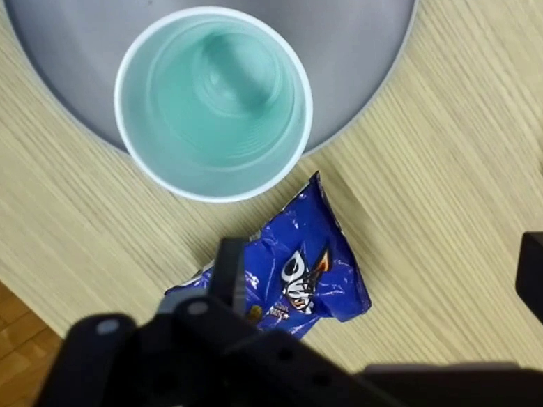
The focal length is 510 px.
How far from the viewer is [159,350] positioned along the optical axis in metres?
0.111

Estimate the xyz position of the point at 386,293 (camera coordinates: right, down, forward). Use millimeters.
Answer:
(92, 72, 407)

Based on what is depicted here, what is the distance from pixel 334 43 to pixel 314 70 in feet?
0.072

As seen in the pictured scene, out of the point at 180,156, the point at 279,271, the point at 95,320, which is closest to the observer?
the point at 95,320

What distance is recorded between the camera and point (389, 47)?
13.25 inches

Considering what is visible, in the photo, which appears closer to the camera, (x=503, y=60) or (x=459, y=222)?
(x=503, y=60)

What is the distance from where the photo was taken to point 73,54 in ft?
1.132

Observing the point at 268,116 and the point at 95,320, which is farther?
the point at 268,116

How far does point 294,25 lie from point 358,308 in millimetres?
203

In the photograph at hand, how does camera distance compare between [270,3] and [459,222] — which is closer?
[270,3]

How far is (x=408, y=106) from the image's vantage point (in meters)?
0.354

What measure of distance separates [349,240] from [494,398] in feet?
1.000

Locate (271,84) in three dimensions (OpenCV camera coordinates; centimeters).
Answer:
(0.0, -8.0, 34.5)

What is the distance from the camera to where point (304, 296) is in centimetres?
35.8

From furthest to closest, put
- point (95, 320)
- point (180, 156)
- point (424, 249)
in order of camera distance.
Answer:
point (424, 249) > point (180, 156) > point (95, 320)

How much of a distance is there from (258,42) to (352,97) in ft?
0.242

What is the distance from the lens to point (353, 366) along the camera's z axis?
437 mm

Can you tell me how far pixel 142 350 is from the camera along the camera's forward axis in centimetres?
11.0

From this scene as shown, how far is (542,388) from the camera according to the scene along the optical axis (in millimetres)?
90

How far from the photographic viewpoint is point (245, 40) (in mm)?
336

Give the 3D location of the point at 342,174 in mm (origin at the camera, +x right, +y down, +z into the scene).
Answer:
(52, -21, 374)

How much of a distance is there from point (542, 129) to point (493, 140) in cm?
3.4

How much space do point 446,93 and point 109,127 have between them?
0.236 meters
